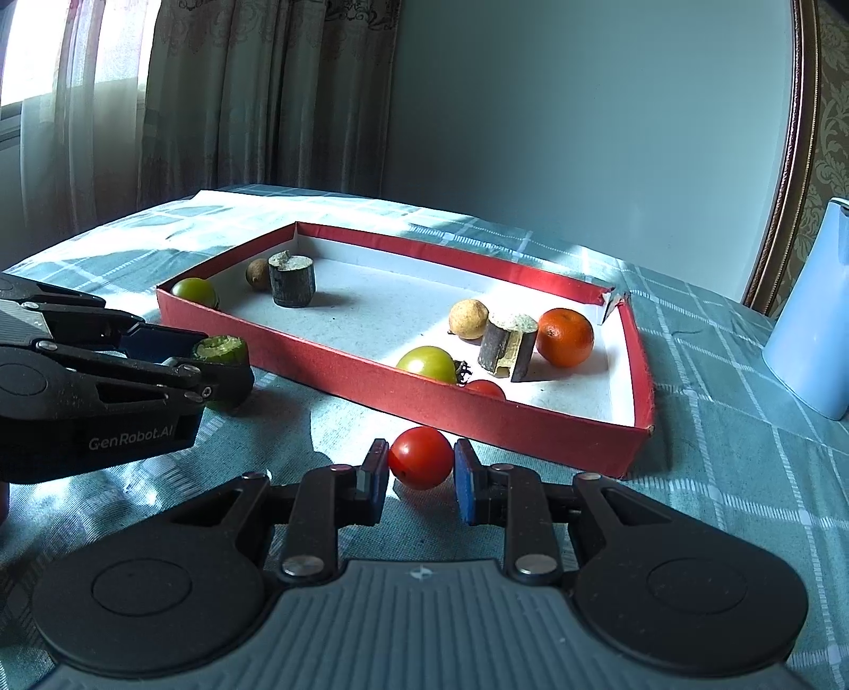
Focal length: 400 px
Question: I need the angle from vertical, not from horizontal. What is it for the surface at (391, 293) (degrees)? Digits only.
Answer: 89

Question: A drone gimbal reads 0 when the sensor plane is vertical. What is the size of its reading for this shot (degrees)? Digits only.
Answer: 32

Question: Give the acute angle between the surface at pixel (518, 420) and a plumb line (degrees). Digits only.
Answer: 8

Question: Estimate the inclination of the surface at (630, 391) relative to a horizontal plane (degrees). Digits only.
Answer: 78

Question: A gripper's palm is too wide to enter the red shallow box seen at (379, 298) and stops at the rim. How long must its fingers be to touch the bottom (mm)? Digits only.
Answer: 32

